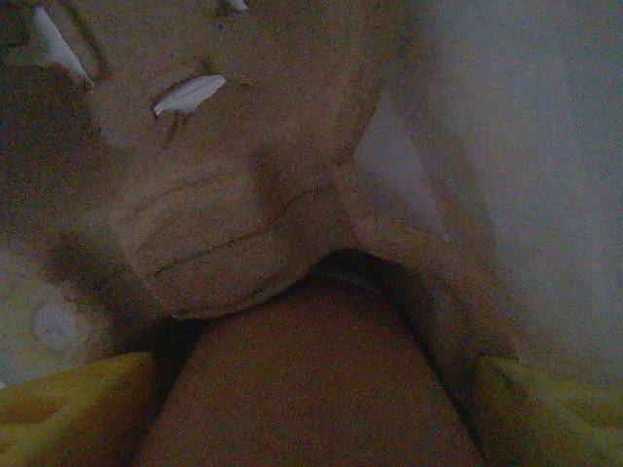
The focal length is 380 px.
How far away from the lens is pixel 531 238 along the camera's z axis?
122 millimetres

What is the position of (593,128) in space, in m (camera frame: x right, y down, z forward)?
(0.081, -0.030, 0.108)

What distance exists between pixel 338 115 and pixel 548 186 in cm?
7.7

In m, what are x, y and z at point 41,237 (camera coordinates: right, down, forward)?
(-0.067, 0.001, 0.095)

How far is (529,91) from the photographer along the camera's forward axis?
10.4cm

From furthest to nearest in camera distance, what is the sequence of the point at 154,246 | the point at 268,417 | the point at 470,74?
the point at 470,74 → the point at 154,246 → the point at 268,417

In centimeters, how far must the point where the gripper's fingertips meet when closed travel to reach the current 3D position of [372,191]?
5.5

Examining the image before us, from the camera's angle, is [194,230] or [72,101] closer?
[194,230]

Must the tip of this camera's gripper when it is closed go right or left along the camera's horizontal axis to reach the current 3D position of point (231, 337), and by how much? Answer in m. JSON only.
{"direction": "left", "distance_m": 0.019}

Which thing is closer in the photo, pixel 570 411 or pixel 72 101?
pixel 570 411

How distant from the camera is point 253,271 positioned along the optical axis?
8.6 centimetres

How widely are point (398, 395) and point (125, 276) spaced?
69 mm

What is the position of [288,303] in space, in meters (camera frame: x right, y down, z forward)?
(-0.005, 0.017, 0.092)

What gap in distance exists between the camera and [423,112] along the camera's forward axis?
0.350 ft

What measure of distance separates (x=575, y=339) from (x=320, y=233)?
113 mm

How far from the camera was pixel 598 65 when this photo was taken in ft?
0.331

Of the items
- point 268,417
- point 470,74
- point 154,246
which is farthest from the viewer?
point 470,74

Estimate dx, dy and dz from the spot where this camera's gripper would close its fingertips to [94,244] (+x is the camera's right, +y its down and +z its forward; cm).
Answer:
(-5.5, -3.1, 0.1)

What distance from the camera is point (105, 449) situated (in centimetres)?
5.4

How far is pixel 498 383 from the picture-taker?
7.9 cm

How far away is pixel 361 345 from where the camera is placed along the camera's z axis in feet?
0.264

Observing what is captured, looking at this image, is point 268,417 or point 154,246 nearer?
point 268,417

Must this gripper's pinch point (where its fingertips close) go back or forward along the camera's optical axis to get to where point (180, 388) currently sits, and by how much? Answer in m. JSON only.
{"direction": "back", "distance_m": 0.021}

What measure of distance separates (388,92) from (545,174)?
54mm

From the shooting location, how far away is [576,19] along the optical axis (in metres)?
0.097

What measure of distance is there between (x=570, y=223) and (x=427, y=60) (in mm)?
69
